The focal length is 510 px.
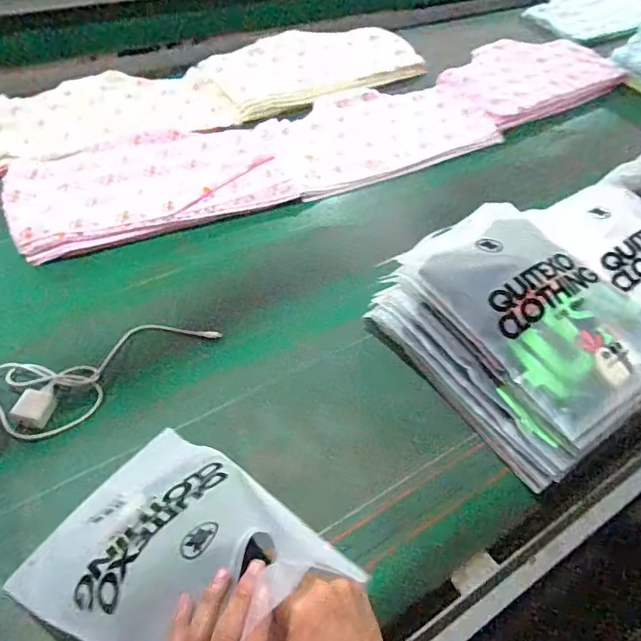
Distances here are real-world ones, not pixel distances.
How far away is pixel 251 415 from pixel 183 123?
0.700 m

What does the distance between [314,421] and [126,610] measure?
0.319 meters

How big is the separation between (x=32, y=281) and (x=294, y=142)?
1.865ft

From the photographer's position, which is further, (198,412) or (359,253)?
(359,253)

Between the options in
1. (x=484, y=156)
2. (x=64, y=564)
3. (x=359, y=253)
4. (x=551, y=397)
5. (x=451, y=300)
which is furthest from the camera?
(x=484, y=156)

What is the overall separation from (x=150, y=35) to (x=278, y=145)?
2.694 ft

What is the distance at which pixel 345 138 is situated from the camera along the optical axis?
1132mm

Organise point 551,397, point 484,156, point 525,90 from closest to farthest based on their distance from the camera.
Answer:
point 551,397, point 484,156, point 525,90

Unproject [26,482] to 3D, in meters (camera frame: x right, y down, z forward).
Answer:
(-0.361, 0.200, 0.606)

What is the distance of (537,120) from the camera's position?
1275 millimetres

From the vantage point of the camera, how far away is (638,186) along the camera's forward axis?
36.32 inches

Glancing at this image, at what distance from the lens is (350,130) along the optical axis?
115.4 centimetres

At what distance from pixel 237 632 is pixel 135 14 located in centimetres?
180.2

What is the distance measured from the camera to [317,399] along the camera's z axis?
2.281 feet

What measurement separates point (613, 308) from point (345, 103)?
79.5cm

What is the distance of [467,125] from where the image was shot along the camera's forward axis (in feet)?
4.072

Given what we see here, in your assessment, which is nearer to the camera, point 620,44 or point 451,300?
point 451,300

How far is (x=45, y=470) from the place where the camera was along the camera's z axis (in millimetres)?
619

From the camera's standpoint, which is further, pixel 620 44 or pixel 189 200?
pixel 620 44

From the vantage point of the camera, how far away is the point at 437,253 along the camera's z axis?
725 millimetres

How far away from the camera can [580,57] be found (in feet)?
4.998

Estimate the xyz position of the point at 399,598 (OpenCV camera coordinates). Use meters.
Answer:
(0.091, 0.324, 0.567)

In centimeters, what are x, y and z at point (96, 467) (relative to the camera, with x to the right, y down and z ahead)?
(-28.6, 18.7, 63.0)
